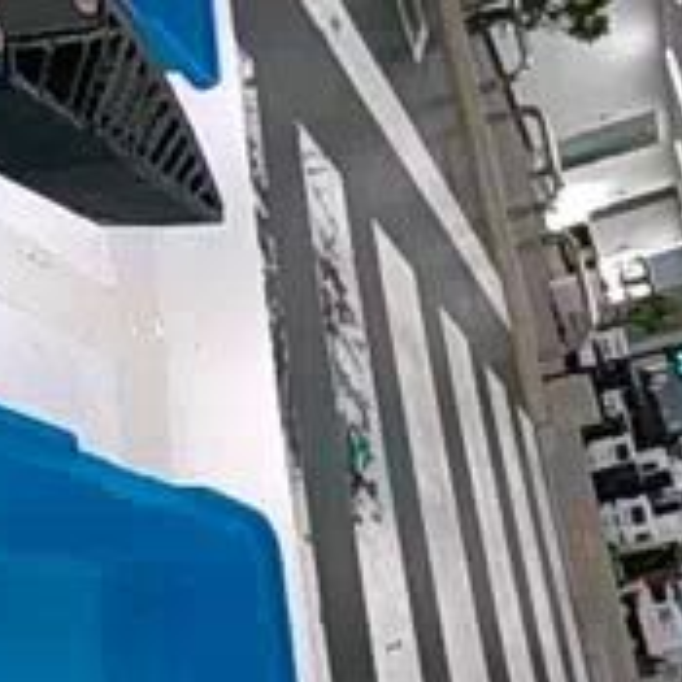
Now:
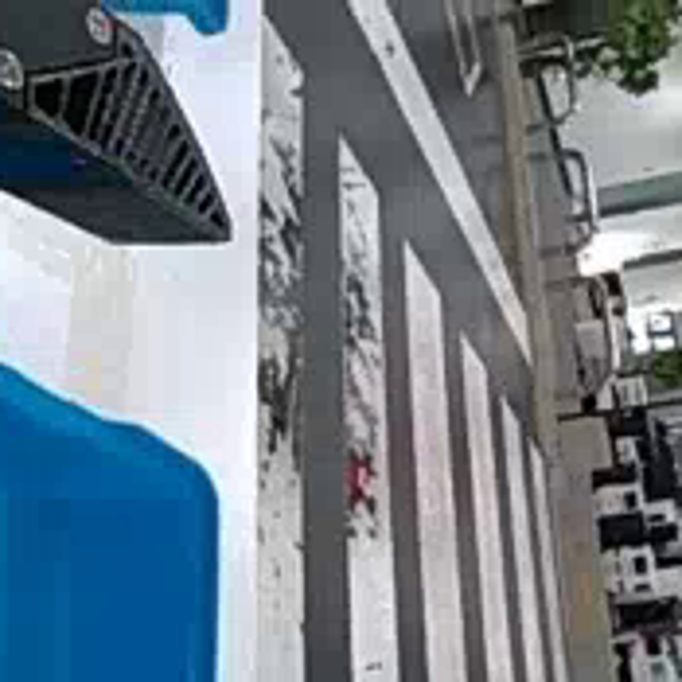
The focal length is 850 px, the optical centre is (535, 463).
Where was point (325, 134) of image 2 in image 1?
[282, 120]
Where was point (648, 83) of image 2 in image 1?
[599, 28]
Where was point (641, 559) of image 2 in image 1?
[638, 508]
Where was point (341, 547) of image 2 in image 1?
[348, 534]
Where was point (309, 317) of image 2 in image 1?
[289, 309]
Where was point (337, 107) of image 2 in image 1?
[290, 91]
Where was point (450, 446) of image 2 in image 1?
[440, 420]
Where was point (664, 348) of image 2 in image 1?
[640, 296]
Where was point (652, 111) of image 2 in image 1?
[605, 56]
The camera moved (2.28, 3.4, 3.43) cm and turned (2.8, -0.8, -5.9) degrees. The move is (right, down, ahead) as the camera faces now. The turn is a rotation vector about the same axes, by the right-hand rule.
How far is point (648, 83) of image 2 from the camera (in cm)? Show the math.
In image 1: (599, 28)
Lens distortion: small
With the camera's turn undone = (599, 28) rotated by (-2.8, 0.8, 5.9) degrees = (651, 88)
Parallax in y = 88 - 83 = 5 px, too small to triangulate
Depth by eye ≈ 807.4 cm
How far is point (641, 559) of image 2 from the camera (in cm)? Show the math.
In image 1: (638, 508)
Lens distortion: small
With the camera's turn undone = (638, 508) rotated by (-2.8, 0.8, 5.9) degrees = (643, 561)
Parallax in x = 643 - 641 = 2 px, too small to triangulate
Depth by eye ≈ 957.0 cm
